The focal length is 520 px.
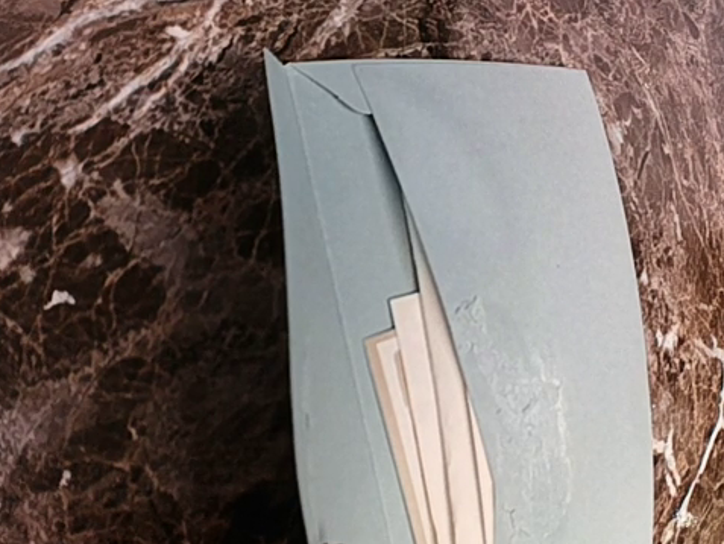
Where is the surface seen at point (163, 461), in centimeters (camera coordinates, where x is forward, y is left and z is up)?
(9.5, 4.0, -3.8)

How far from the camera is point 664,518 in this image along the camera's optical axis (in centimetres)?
17.6

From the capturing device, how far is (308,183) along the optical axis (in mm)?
111

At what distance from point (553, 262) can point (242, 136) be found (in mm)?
92

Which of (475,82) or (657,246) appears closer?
(475,82)

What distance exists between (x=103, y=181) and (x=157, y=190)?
1.1 cm

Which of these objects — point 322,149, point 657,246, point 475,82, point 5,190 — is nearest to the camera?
point 5,190

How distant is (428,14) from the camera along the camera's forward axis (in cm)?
13.6

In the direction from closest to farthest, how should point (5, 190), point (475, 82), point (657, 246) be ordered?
1. point (5, 190)
2. point (475, 82)
3. point (657, 246)

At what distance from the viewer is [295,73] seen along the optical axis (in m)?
0.115

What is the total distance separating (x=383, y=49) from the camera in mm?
127

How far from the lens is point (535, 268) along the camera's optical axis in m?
0.140

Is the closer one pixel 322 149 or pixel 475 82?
pixel 322 149

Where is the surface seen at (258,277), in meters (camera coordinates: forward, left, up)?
(0.107, 0.021, -0.001)

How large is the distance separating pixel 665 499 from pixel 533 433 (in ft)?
0.327

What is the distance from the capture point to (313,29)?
118mm

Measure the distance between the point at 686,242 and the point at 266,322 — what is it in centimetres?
18.0

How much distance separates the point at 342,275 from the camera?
0.111 meters

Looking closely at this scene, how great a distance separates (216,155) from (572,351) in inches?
4.43

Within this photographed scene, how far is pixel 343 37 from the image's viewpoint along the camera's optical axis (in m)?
0.122

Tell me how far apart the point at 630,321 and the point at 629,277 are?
0.015 meters

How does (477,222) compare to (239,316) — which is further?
(477,222)

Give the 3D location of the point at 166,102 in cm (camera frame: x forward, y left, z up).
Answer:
(10.1, 4.1, 3.6)
